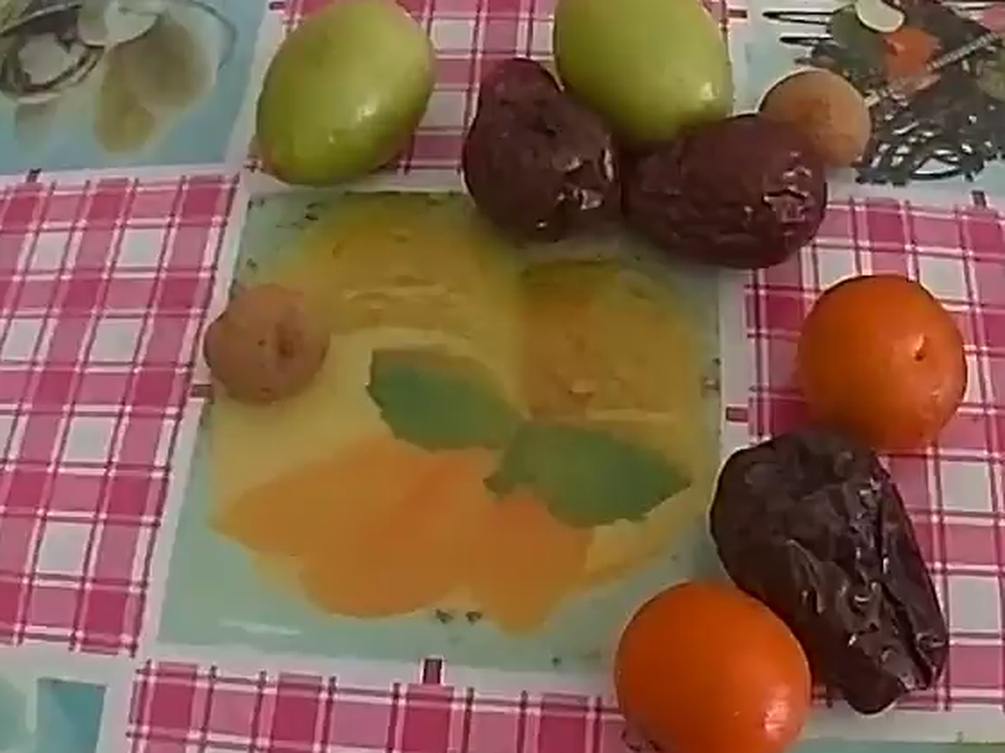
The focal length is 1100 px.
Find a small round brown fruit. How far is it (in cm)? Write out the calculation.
Position in the image: (263, 346)
Endpoints: (214, 380), (310, 310)
Size in pixels = √((310 − 214)² + (380 − 310)²) = 119 px
Real size ≈ 2.5 cm
Distance = focal length × real size ÷ size in pixels = 1100 × 2.5 ÷ 119 = 23.1 cm
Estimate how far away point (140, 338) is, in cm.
24.6
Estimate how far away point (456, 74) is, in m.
0.265
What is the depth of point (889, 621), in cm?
18.4
